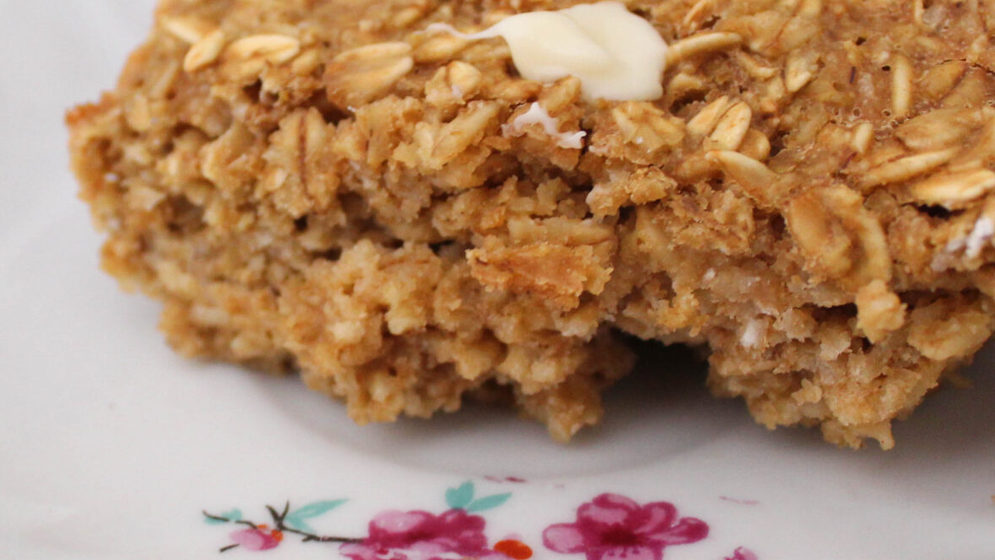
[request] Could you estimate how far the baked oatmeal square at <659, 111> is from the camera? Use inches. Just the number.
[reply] 6.7
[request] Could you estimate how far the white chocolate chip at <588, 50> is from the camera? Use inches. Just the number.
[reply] 6.8
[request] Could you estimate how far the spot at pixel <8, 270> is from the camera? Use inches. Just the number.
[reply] 8.0
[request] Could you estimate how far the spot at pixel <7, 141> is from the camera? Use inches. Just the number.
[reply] 8.5
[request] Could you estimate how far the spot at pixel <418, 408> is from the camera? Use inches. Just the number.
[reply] 7.2
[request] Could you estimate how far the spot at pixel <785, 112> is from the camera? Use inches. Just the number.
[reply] 6.7
